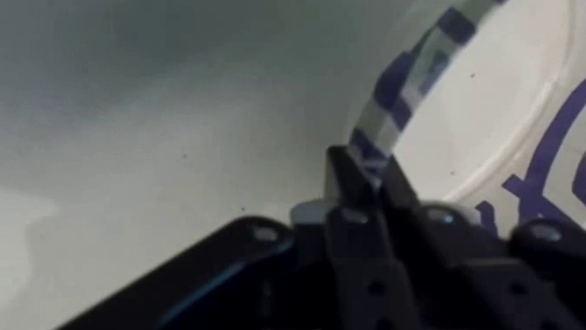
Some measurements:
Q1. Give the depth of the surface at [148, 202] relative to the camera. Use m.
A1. 0.180 meters

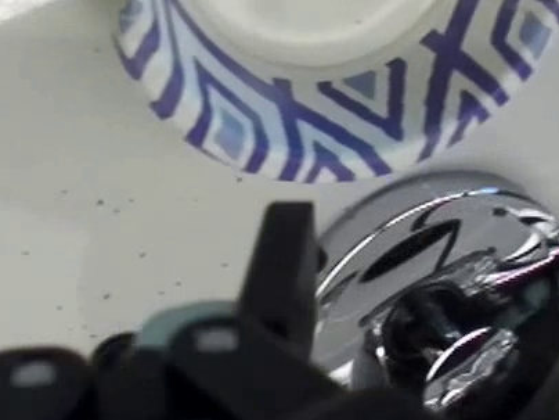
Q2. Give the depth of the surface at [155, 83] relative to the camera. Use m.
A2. 0.271 meters

